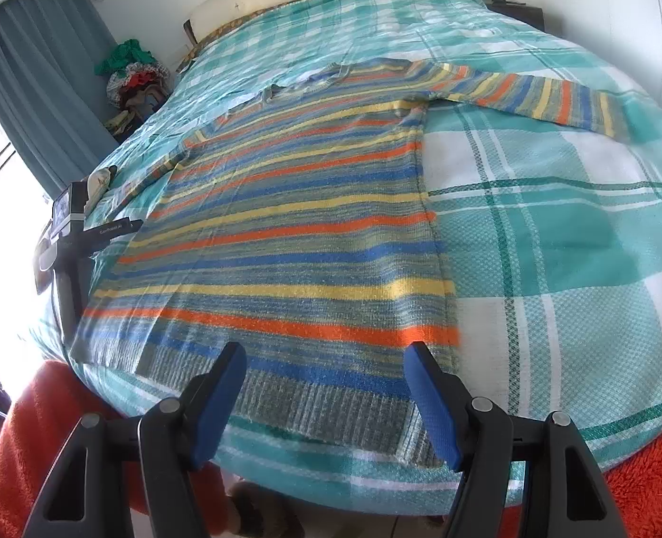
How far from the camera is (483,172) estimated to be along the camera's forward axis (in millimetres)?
189

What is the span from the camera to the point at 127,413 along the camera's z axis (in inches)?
7.40

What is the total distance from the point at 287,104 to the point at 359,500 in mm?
475

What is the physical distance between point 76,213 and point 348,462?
408 millimetres

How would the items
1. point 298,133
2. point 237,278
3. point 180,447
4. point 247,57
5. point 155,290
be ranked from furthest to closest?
point 247,57, point 298,133, point 155,290, point 237,278, point 180,447

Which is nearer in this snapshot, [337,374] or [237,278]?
[337,374]

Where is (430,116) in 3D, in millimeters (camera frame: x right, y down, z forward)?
(101, -155, 257)

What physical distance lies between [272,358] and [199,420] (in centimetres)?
9.0

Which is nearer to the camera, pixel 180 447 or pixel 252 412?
pixel 180 447

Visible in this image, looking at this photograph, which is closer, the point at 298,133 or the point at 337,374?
the point at 337,374

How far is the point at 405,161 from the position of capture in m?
0.217

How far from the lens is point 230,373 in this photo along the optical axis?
9.5 centimetres

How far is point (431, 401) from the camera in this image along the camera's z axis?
8.0cm

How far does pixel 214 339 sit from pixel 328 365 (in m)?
0.081

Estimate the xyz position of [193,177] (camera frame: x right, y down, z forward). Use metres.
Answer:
(-0.190, -0.128, 0.360)

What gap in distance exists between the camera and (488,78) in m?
0.278

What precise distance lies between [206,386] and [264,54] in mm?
1370

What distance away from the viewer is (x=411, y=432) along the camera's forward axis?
11.1 centimetres

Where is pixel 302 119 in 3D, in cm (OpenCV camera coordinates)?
(-3.5, -18.9, 33.5)

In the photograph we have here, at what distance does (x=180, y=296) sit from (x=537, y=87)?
43.9cm

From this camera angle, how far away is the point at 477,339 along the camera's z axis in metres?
0.126

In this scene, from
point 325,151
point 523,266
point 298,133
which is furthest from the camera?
point 298,133

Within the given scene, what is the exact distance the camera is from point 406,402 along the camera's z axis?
0.121m
